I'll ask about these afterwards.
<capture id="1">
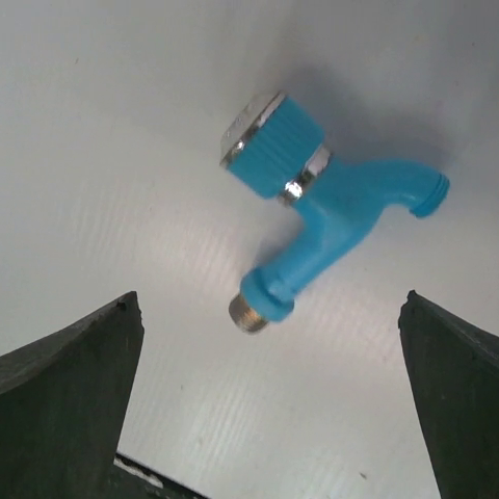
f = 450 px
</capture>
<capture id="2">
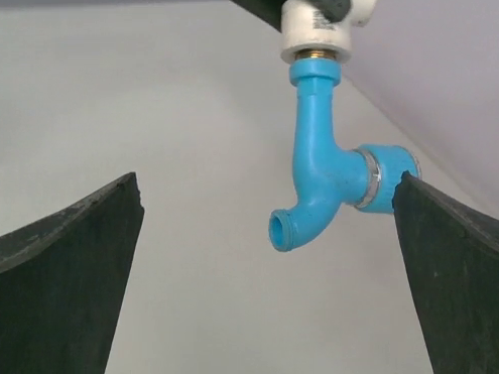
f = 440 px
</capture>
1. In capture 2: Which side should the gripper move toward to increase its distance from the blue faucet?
Left
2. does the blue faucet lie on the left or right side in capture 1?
Right
